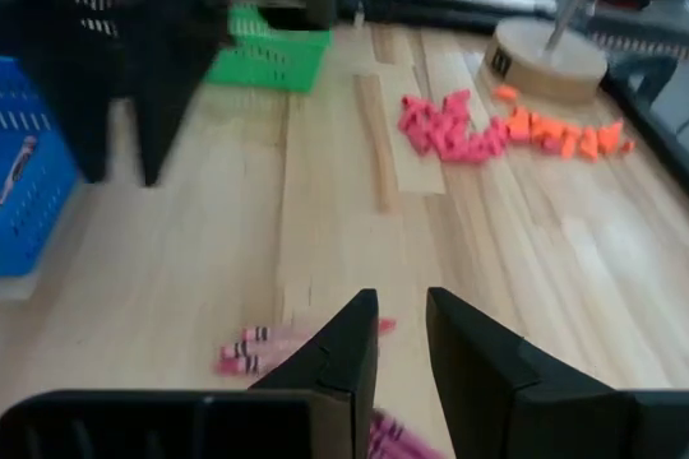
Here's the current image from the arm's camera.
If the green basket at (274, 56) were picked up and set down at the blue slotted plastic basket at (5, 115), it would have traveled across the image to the left.
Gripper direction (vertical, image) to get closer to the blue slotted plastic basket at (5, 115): up.
